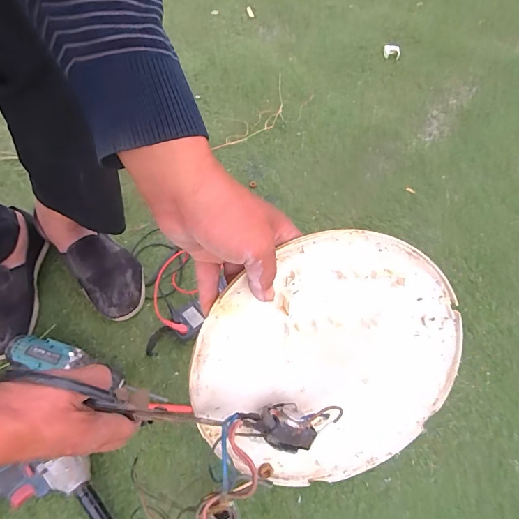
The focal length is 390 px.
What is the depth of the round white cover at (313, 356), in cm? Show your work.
Endpoints: (191, 357), (461, 357)
True span ≈ 26.5 cm
Span in pixels = 461 - 191 = 270 px
Depth = focal length × true span / span in pixels = 390 × 26.5 / 270 = 38.3 cm
